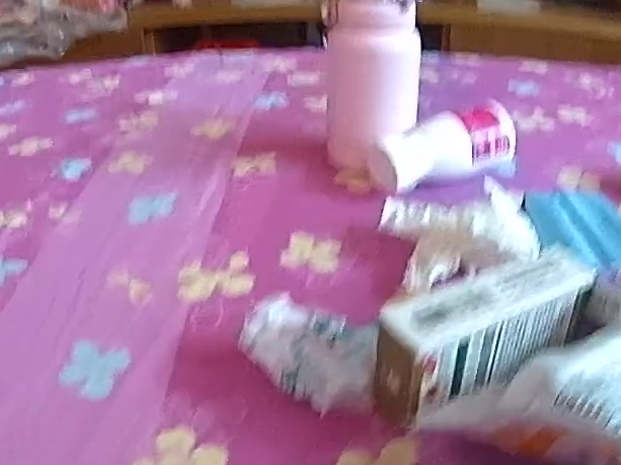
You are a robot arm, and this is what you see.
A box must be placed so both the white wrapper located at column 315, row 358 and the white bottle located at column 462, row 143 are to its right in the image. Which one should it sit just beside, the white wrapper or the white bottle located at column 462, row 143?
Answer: The white wrapper.
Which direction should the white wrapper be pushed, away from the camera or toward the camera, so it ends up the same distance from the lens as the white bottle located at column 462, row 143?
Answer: Away from the camera.
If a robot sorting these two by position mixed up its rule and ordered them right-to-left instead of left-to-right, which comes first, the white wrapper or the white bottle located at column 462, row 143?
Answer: The white bottle.
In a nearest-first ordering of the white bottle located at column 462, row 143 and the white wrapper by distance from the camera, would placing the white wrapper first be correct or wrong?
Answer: Correct.
